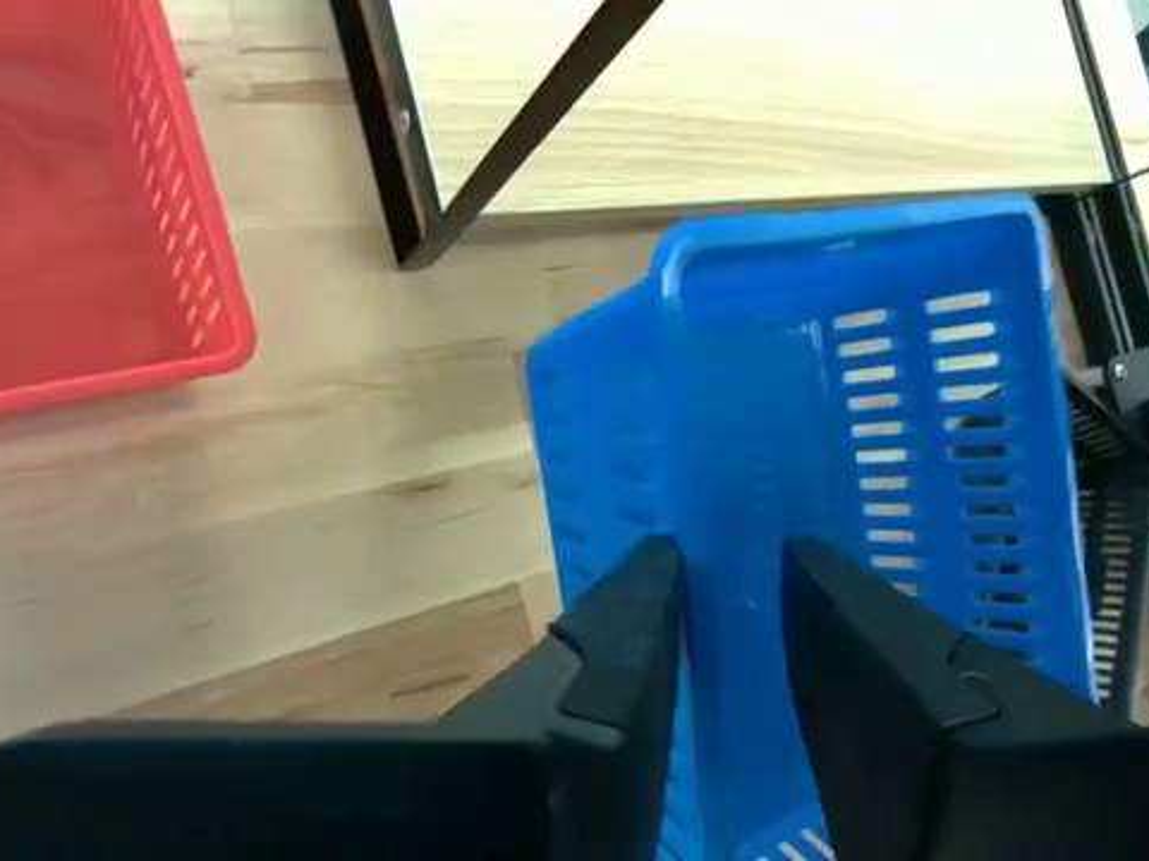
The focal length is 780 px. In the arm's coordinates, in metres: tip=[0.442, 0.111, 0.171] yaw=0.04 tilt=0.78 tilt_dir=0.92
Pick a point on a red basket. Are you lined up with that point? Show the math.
Red basket: at (75, 300)
Going straight down, the gripper lands at: (418, 597)
Error right in the image: about -0.106 m
Error up in the image: about 0.083 m
Image right, in the arm's axes = (cos(yaw), sin(yaw)) = (cos(0.04), sin(0.04)) = (0.999, 0.040)
Image up, in the arm's axes = (-sin(yaw), cos(yaw)) = (-0.040, 0.999)
Move = error right * image right + error up * image up = -0.106 * (0.999, 0.040) + 0.083 * (-0.040, 0.999) = (-0.109, 0.079) m
Goal = tip + move = (0.442, 0.111) + (-0.109, 0.079) = (0.333, 0.190) m
Distance to move = sqrt((-0.109)^2 + 0.079^2) = 0.135 m
Lined up (within 0.02 m)? 0.135 >= 0.02, so no
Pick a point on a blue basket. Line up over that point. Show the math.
Blue basket: at (803, 391)
Going straight down, the gripper lands at: (418, 597)
Error right in the image: about 0.033 m
Error up in the image: about 0.038 m
Image right, in the arm's axes = (cos(yaw), sin(yaw)) = (cos(0.04), sin(0.04)) = (0.999, 0.040)
Image up, in the arm's axes = (-sin(yaw), cos(yaw)) = (-0.040, 0.999)
Move = error right * image right + error up * image up = 0.033 * (0.999, 0.040) + 0.038 * (-0.040, 0.999) = (0.031, 0.039) m
Goal = tip + move = (0.442, 0.111) + (0.031, 0.039) = (0.473, 0.150) m
Distance to move = sqrt(0.031^2 + 0.039^2) = 0.050 m
Lined up to begin with (within 0.02 m)? 0.050 >= 0.02, so no
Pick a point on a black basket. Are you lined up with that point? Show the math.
Black basket: at (1116, 465)
Going straight down, the gripper lands at: (418, 597)
Error right in the image: about 0.368 m
Error up in the image: about 0.075 m
Image right, in the arm's axes = (cos(yaw), sin(yaw)) = (cos(0.04), sin(0.04)) = (0.999, 0.040)
Image up, in the arm's axes = (-sin(yaw), cos(yaw)) = (-0.040, 0.999)
Move = error right * image right + error up * image up = 0.368 * (0.999, 0.040) + 0.075 * (-0.040, 0.999) = (0.365, 0.090) m
Goal = tip + move = (0.442, 0.111) + (0.365, 0.090) = (0.807, 0.201) m
Distance to move = sqrt(0.365^2 + 0.090^2) = 0.376 m
Lined up (within 0.02 m)? 0.376 >= 0.02, so no
